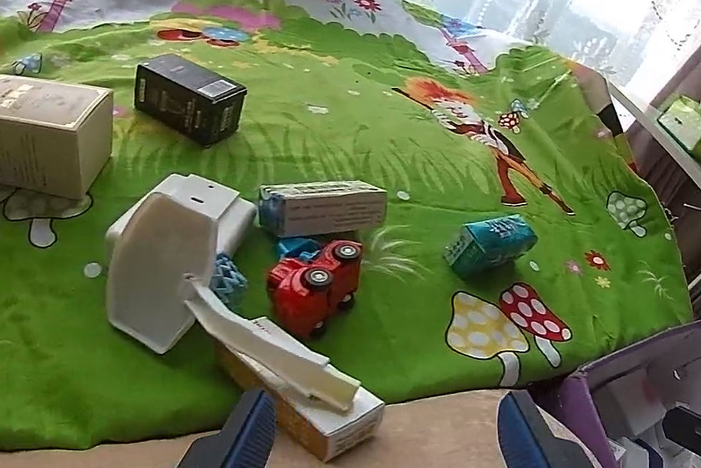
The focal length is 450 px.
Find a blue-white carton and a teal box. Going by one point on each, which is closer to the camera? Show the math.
Blue-white carton: at (323, 206), depth ≈ 25.1 cm
Teal box: at (490, 248), depth ≈ 29.3 cm
Compare the depths: 25.1 < 29.3
Answer: blue-white carton
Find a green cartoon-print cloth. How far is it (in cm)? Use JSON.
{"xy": [29, 342], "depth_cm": 15.7}
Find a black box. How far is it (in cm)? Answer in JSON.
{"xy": [190, 99], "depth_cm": 27.2}
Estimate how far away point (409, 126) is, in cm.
43.8
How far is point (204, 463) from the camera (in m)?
0.08
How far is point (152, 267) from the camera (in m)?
0.18
